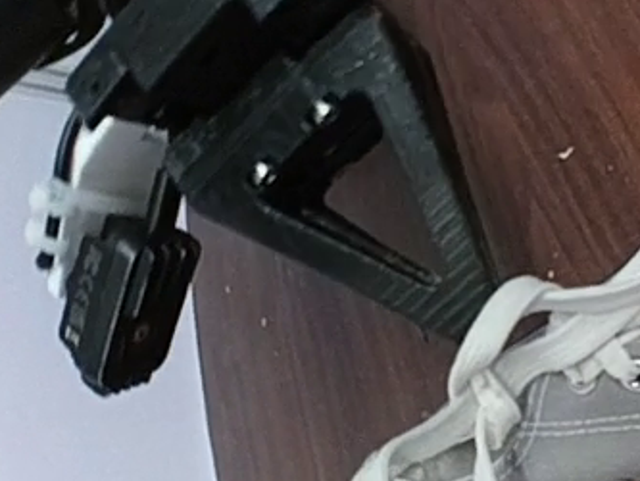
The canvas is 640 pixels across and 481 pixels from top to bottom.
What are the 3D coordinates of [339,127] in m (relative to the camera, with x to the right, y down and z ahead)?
(0.004, -0.027, 0.155)

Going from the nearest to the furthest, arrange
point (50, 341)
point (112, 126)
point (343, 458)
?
point (112, 126)
point (343, 458)
point (50, 341)

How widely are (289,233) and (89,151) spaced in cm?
6.3

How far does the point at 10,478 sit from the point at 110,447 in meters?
0.100

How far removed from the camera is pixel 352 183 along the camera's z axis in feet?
1.065

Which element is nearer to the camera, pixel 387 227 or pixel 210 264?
pixel 387 227

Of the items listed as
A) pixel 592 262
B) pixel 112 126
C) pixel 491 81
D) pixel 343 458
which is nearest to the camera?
pixel 112 126

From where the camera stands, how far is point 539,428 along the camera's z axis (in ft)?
0.549

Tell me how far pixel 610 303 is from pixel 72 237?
0.148 meters

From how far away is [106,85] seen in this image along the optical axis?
0.449 feet

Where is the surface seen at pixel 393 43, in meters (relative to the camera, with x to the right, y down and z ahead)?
(0.016, -0.045, 0.142)

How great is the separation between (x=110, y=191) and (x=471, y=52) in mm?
196

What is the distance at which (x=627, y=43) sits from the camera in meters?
0.219

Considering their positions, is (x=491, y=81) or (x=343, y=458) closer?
(x=491, y=81)

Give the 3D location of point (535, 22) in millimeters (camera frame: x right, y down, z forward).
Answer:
(94, -98, 266)

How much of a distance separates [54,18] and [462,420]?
0.555 feet

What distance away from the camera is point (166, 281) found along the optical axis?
0.636 feet

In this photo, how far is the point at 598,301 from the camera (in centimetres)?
14.3

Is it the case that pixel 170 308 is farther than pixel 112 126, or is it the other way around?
pixel 170 308

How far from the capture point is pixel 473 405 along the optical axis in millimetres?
153

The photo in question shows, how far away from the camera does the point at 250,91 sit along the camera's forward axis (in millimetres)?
153

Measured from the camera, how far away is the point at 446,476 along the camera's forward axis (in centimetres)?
19.9

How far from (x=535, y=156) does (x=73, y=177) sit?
18.2cm
